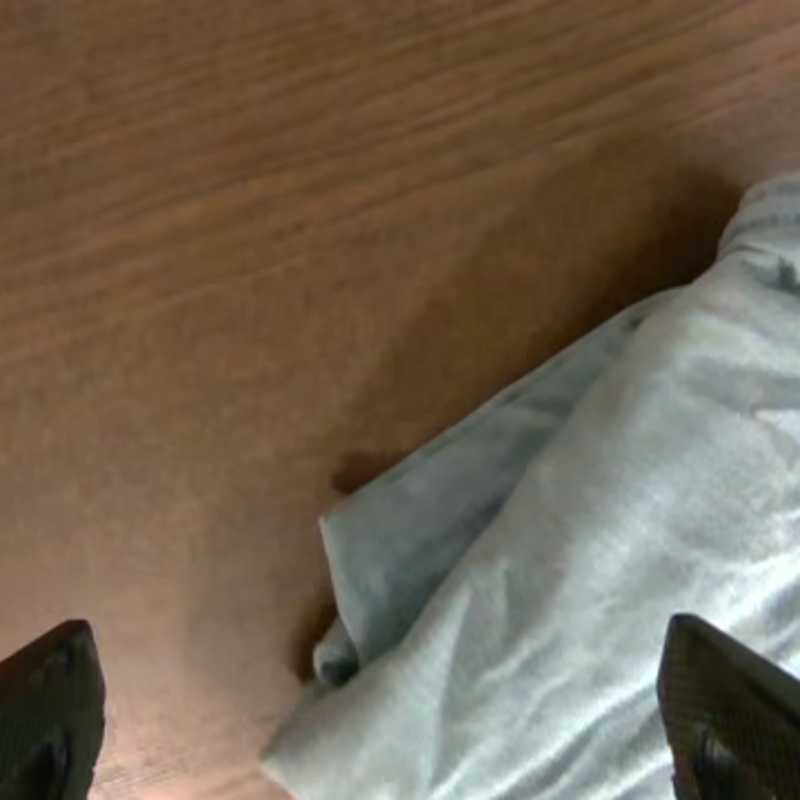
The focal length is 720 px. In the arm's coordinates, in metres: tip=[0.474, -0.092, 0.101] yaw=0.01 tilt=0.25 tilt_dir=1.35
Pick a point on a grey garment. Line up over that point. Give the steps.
Grey garment: pixel (787, 465)
Where the gripper would land: (360, 437)
Offset right in the image ≈ 0.097 m
Offset up in the image ≈ 0.005 m (measured parallel to the ground, though from here the point appears below the landing spot)
Image right, in the arm's axes = (cos(yaw), sin(yaw)) = (cos(0.01), sin(0.01)) = (1.000, 0.010)
Image up, in the arm's axes = (-sin(yaw), cos(yaw)) = (-0.010, 1.000)
Move = offset right × image right + offset up × image up = 0.097 × (1.000, 0.010) + 0.005 × (-0.010, 1.000) = (0.097, 0.006) m
Target = tip + move = (0.474, -0.092) + (0.097, 0.006) = (0.571, -0.086) m
Distance to move = √(0.097² + 0.006²) = 0.097 m
Lined up to begin with (within 0.02 m)? 0.097 ≥ 0.02, so no
